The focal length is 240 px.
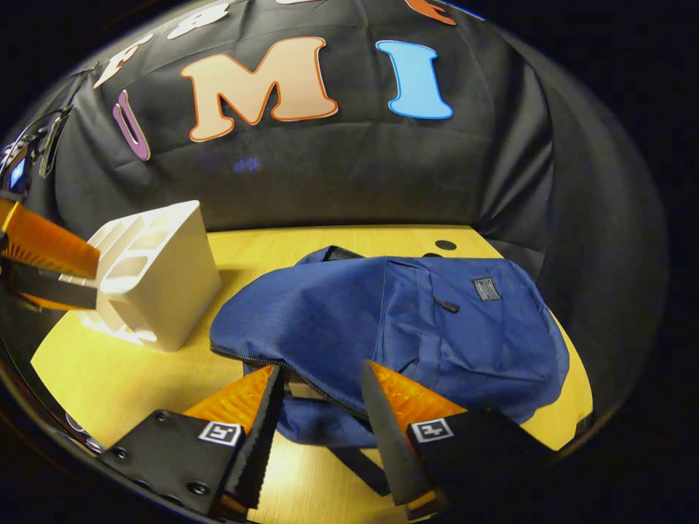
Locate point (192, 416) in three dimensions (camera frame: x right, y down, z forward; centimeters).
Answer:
(-5.9, 6.9, 5.6)

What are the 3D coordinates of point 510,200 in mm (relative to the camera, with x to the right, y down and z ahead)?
(472, -203, 539)

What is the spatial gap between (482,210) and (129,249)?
808mm

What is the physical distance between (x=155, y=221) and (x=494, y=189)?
0.799m

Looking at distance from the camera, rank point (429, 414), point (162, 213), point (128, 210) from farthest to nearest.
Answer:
1. point (128, 210)
2. point (162, 213)
3. point (429, 414)

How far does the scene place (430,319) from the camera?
242mm

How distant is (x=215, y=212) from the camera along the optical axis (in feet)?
1.831

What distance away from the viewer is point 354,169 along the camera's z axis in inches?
20.16

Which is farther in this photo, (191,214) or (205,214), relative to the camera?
(205,214)

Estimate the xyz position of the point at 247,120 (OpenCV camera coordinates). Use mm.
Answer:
(-221, -377, 408)

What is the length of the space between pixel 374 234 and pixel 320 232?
0.134 meters

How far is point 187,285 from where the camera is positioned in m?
0.285

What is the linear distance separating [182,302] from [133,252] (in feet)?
0.405

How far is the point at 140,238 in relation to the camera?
0.899 ft

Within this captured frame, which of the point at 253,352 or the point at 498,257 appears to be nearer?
the point at 253,352

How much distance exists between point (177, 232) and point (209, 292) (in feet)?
0.467

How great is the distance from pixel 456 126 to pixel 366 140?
0.235 metres

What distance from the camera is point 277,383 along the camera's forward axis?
10.9 centimetres

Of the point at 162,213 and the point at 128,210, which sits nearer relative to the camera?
the point at 162,213

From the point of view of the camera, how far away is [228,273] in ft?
1.380

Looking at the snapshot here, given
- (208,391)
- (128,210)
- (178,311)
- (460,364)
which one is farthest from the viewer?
(128,210)

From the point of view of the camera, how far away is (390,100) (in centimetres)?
40.4

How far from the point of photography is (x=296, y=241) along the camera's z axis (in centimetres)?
53.0
